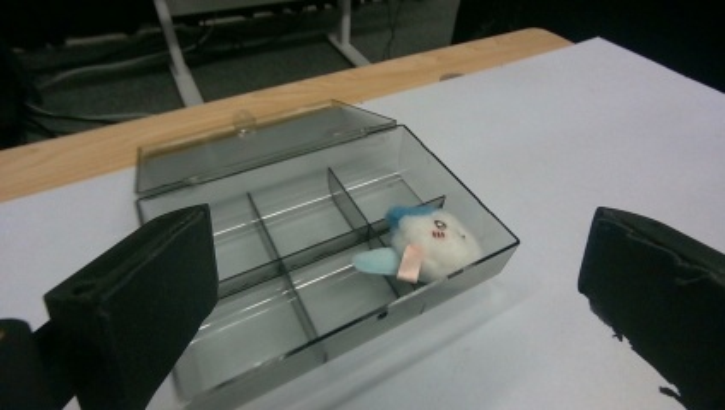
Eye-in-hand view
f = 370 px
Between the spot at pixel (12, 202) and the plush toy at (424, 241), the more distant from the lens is the spot at pixel (12, 202).
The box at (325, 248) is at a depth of 22.9 cm.
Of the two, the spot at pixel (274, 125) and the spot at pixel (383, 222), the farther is the spot at pixel (274, 125).
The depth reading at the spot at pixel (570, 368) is 20.4 cm.
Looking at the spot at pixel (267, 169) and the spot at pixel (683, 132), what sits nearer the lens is the spot at pixel (267, 169).
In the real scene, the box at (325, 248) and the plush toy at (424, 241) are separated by 6.3 cm, point to point.
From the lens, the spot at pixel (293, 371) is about 17.9 cm away.
